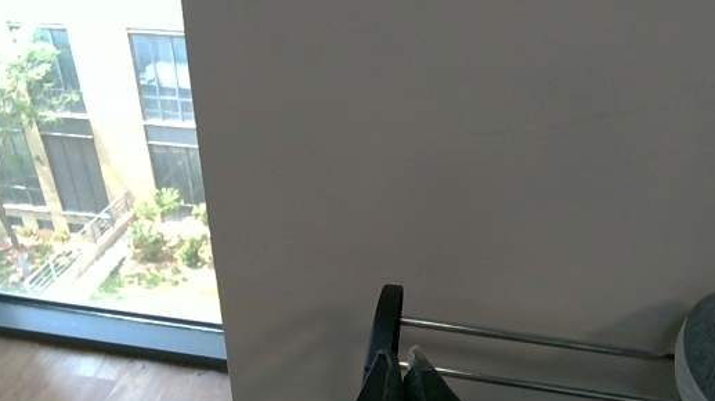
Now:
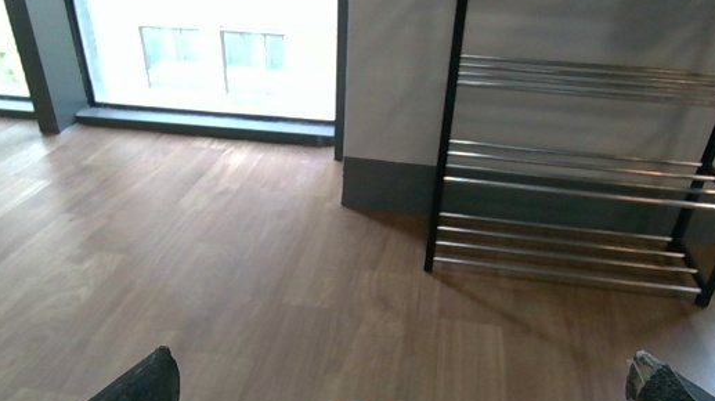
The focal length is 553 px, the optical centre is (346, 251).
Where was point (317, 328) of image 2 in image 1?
hidden
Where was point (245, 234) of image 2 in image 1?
hidden
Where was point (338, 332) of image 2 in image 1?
hidden
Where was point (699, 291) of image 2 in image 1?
hidden
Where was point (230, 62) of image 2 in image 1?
hidden
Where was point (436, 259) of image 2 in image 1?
hidden
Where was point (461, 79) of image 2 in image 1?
hidden
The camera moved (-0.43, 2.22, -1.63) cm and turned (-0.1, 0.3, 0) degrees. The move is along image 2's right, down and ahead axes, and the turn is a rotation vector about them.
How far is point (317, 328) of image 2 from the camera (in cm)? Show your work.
Match in image 1: hidden, so can't triangulate
Depth ~ 86.8 cm
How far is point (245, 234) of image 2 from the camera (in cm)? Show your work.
Match in image 1: hidden, so can't triangulate
Depth ~ 111.7 cm
